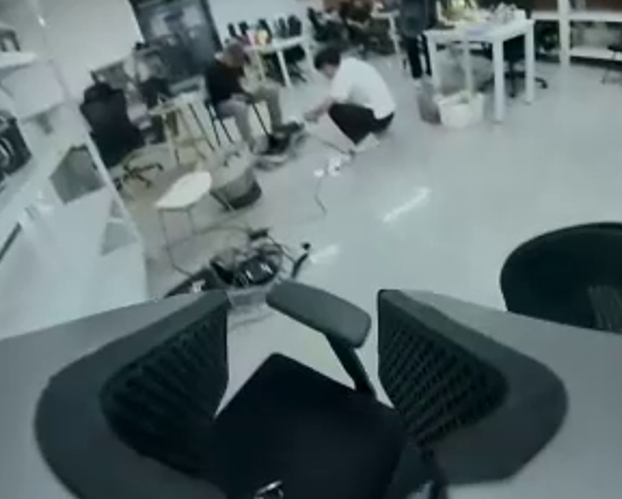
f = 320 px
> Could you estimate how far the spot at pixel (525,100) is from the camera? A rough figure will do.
2.6 m
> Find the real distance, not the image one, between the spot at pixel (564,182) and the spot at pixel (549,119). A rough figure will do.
1.0 m
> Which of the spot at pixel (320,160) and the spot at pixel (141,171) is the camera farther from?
the spot at pixel (141,171)
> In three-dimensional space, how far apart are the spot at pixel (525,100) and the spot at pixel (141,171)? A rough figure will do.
4.1 m
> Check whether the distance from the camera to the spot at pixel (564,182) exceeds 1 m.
yes
